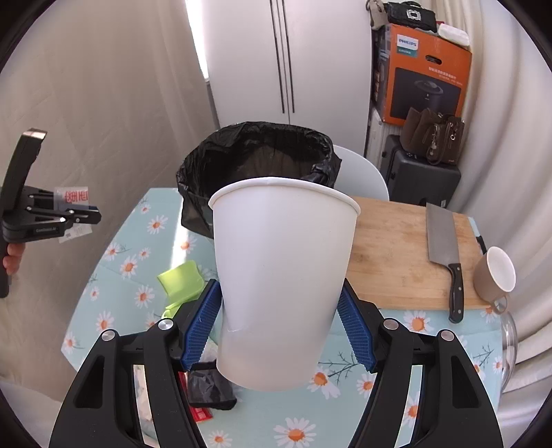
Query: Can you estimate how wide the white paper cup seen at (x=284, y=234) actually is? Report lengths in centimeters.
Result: 5.7 cm
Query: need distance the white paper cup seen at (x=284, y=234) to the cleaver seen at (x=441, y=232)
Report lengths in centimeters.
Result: 45.1 cm
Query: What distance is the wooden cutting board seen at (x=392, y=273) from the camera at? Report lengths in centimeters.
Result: 32.6 cm
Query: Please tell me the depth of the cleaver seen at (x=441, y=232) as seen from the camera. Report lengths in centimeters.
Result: 35.5 cm
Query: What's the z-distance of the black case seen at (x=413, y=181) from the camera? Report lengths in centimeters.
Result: 79.0 cm
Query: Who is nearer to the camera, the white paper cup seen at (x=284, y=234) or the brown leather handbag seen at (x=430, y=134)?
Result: the white paper cup
